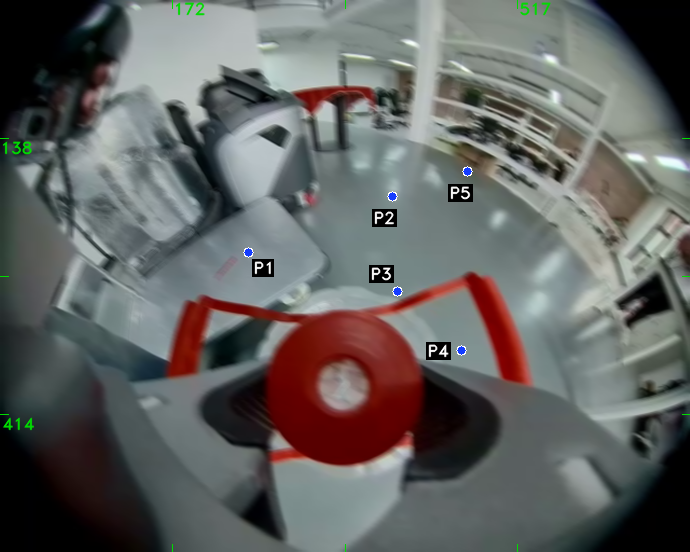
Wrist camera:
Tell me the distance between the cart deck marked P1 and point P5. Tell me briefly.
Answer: I'd say 233.5 cm.
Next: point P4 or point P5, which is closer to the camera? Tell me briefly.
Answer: I'd say point P4.
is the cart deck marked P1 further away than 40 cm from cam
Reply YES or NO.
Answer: YES
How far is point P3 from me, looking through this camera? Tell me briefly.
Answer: Maybe 69.7 cm.
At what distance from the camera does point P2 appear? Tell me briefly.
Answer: Looks like 109.2 cm.
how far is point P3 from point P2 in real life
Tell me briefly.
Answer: Straight line: 77.5 cm.
